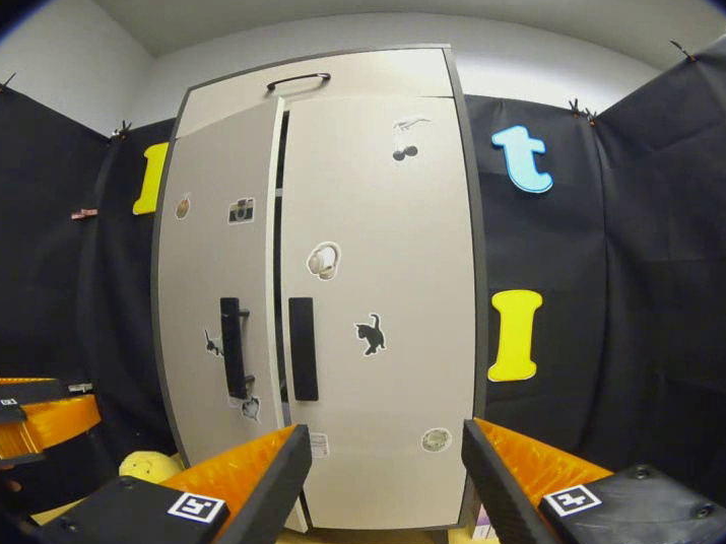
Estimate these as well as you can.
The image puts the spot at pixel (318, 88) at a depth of 470 millimeters.
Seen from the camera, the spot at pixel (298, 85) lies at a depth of 476 millimeters.
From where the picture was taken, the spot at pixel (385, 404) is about 382 millimeters away.
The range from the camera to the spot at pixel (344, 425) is 380 millimeters.
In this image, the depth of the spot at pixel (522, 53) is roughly 1043 millimeters.
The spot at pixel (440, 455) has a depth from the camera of 379 millimeters.
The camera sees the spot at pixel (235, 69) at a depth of 1043 millimeters.
